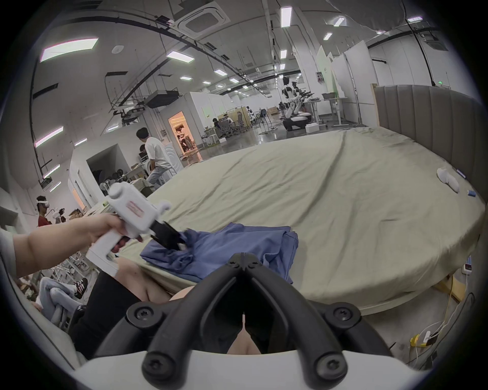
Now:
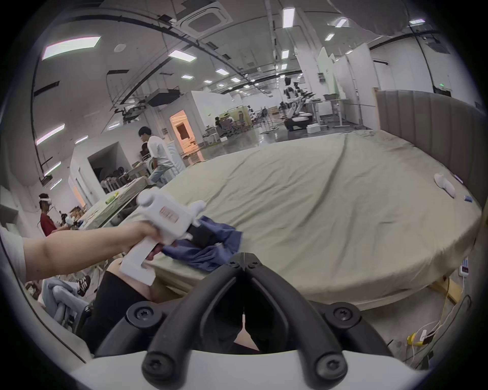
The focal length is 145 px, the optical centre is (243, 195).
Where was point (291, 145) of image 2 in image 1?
[288, 143]
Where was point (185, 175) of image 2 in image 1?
[180, 175]
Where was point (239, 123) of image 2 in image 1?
[238, 123]
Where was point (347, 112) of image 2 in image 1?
[346, 111]
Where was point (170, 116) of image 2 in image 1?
[169, 117]
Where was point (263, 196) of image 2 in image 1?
[257, 194]
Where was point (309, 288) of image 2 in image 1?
[304, 292]
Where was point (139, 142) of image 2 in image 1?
[138, 144]
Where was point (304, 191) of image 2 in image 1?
[300, 189]
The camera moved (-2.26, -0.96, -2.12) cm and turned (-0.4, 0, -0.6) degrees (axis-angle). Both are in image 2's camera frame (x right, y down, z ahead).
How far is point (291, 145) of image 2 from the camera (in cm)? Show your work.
Match in image 1: (288, 143)
Lens distortion: small
Without the rotation = (288, 143) rotated by (0.4, 0, 0.6) degrees = (289, 142)
Disparity in y = 142 - 145 = -3 px, too small to triangulate
Depth by eye: about 98.1 cm
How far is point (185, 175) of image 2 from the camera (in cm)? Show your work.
Match in image 1: (180, 175)
Lens distortion: small
Without the rotation = (180, 175) rotated by (0.4, 0, 0.6) degrees = (180, 173)
Disparity in x = 180 - 185 = -5 px, too small to triangulate
Depth by eye: about 121.9 cm
